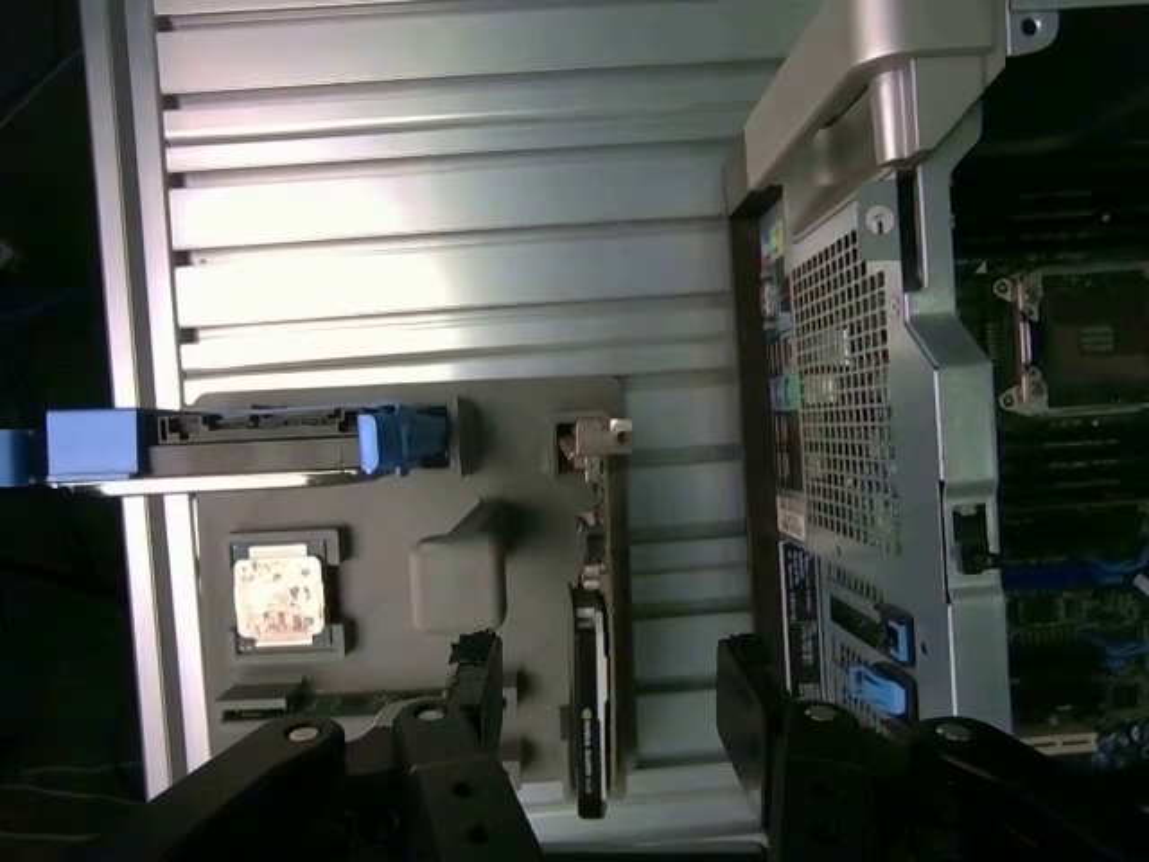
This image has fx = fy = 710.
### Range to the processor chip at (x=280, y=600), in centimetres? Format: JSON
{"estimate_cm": 34.2}

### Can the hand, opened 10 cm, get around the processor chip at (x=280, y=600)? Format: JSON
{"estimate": true}

